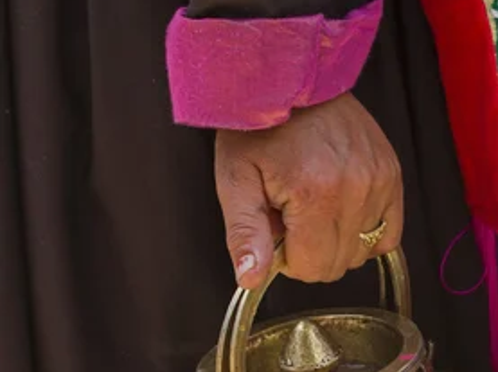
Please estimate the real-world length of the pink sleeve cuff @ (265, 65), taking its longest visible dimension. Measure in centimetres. Maybe 10.6 centimetres.
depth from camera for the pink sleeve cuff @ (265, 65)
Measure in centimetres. 108.3 centimetres from the camera.
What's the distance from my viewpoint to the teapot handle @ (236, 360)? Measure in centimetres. Approximately 109.6 centimetres.
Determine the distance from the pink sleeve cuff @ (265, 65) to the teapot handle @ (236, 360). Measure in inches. Around 5.9 inches.
